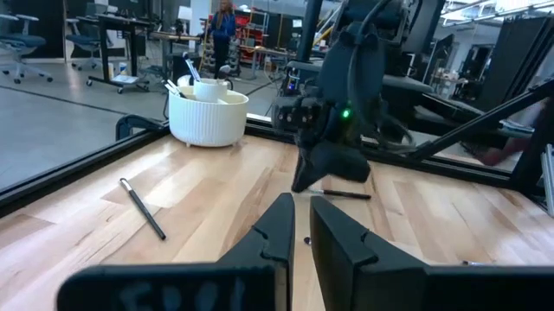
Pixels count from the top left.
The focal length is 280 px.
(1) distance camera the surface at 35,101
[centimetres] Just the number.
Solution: 301.0
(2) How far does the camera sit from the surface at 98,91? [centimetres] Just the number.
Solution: 373.8
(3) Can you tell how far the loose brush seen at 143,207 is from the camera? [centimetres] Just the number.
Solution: 32.9
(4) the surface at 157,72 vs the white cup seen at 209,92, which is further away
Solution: surface at 157,72
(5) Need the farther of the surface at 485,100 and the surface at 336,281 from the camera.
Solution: surface at 485,100
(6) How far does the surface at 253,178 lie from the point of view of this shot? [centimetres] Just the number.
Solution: 44.5
